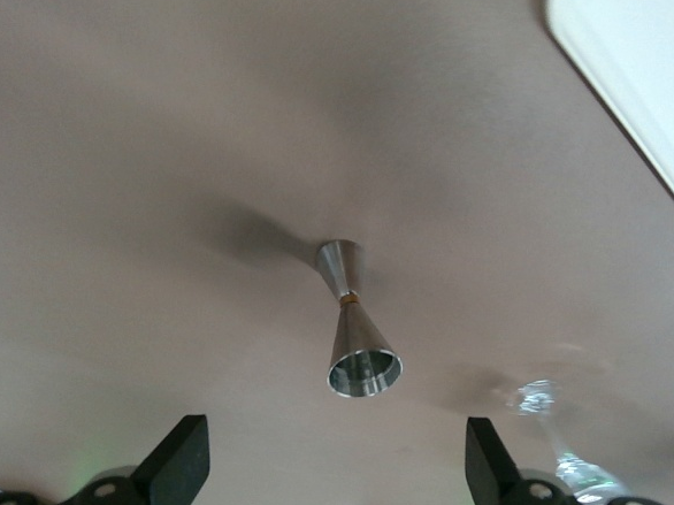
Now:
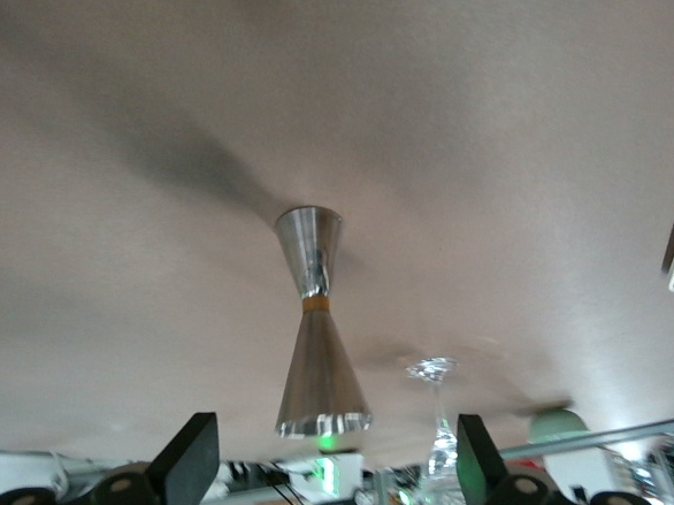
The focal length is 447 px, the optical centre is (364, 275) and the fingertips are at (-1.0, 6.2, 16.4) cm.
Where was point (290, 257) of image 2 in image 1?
[328, 279]
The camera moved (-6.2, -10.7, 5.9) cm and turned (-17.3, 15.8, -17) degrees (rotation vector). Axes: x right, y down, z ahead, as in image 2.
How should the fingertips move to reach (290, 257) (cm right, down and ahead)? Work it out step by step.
Match in image 1: (328, 279)
Lens distortion: small
With the camera's turn undone = (328, 279) rotated by (17.3, -15.8, 17) degrees = (216, 105)
Parallax in y = 105 - 257 = -152 px
Pixels from centre = 105 - 275 = -170 px
Depth = (focal length · move down - pixels from centre · move ahead) / parallax = (447 · (-10.7) - (-170) · 5.9) / (-152) = (-4782.9 - (-1003)) / (-152) = -3779.9 / (-152) = 24.9 cm
Right of the camera = (x - centre x) · depth / focal length = (290 - 364) · 24.9 / 447 = -4.1 cm
Down from the camera = (y - centre y) · depth / focal length = (257 - 275) · 24.9 / 447 = -1.0 cm
From the fingertips = (right, down, depth) - fingertips = (-4.1, -1.0, 24.9) - (-1.0, 6.2, 16.4) = (-3.1, -7.2, 8.5) cm
Would closing now pinch that exact spot? no
